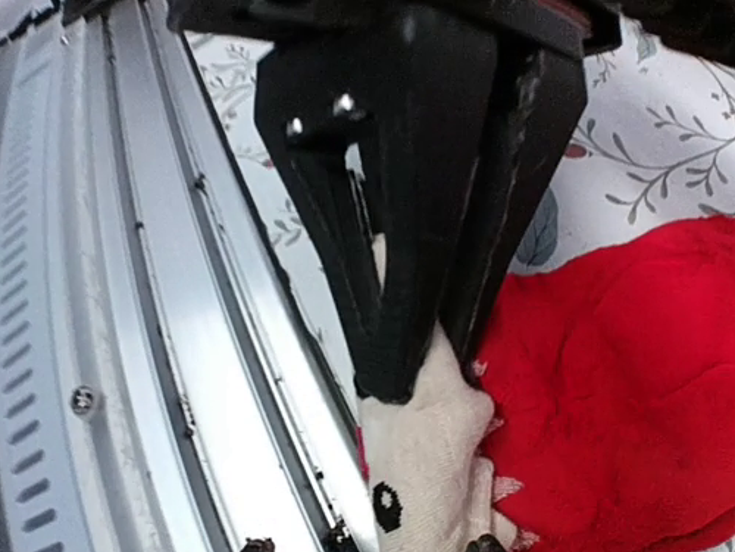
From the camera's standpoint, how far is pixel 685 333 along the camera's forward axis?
0.101 metres

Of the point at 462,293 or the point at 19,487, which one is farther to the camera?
the point at 19,487

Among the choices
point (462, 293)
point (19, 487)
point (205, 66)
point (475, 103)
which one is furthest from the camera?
point (205, 66)

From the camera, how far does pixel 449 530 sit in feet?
0.292

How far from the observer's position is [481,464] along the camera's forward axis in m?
0.103

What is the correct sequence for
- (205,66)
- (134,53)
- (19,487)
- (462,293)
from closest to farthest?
(462,293), (19,487), (205,66), (134,53)

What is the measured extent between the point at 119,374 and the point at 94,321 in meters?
0.026

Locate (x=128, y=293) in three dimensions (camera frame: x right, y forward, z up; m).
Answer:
(-0.084, 0.162, -0.005)

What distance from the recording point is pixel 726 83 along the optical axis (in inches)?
6.14

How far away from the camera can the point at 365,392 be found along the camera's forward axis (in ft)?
0.374

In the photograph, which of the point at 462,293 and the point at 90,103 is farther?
the point at 90,103

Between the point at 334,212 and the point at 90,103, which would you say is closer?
the point at 334,212

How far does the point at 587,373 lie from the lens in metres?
0.110

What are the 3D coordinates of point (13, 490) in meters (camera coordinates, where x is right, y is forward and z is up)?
(-0.124, 0.134, -0.073)

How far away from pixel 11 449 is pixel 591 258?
20.1 centimetres

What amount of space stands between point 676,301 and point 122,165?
0.694 feet

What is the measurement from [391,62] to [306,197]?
0.045 meters

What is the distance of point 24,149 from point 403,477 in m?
0.266

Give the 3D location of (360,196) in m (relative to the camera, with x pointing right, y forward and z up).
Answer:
(-0.002, 0.119, 0.019)

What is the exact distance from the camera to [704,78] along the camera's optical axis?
15.9cm

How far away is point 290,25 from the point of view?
96mm

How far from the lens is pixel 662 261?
111 mm

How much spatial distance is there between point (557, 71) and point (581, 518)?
0.095 m
